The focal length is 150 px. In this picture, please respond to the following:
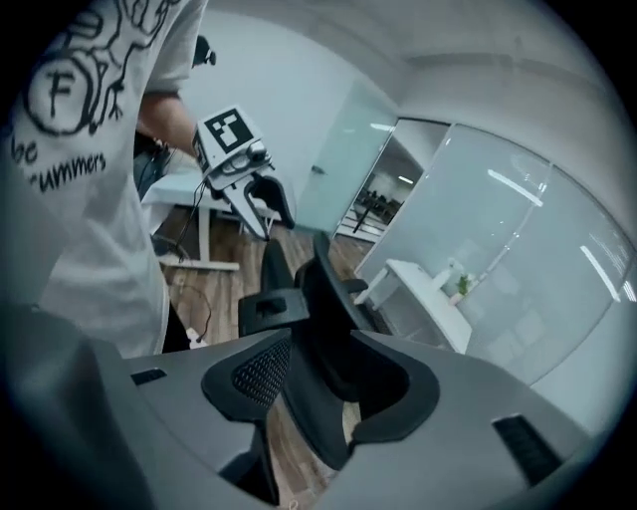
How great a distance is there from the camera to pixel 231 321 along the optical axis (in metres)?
0.876

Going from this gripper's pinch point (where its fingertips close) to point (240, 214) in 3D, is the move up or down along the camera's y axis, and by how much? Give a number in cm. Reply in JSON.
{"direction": "up", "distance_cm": 11.1}

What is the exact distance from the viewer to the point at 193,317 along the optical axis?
29.82 inches

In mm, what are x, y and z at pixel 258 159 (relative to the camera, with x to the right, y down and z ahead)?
(-94, -145, 201)

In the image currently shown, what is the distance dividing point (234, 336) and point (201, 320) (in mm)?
240

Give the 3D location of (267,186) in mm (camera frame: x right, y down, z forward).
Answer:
(-93, -119, 247)

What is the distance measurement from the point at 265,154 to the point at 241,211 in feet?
0.311

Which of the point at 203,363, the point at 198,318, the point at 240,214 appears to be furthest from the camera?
the point at 198,318

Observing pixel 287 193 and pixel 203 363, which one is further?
pixel 287 193

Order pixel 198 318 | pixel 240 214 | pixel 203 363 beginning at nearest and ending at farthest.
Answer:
1. pixel 203 363
2. pixel 240 214
3. pixel 198 318

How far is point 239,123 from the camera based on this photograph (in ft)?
0.523

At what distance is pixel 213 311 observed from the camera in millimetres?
862

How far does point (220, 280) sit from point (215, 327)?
0.396m

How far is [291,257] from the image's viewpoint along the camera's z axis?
173.8 cm

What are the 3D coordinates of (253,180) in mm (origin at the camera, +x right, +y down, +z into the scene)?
(-106, -117, 216)

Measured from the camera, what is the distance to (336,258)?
2.159m

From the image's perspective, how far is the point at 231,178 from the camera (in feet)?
0.634

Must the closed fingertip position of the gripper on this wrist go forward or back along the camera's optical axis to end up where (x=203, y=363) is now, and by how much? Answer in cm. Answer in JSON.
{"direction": "back", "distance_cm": 5.9}

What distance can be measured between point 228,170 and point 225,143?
39mm

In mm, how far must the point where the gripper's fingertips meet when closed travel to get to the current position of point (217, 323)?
1045

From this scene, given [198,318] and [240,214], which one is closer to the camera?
[240,214]

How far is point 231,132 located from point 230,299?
3.649 feet

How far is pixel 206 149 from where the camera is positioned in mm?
149

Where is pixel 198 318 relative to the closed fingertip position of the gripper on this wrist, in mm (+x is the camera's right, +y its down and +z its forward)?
(-772, 364, 666)

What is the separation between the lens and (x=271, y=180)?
232mm
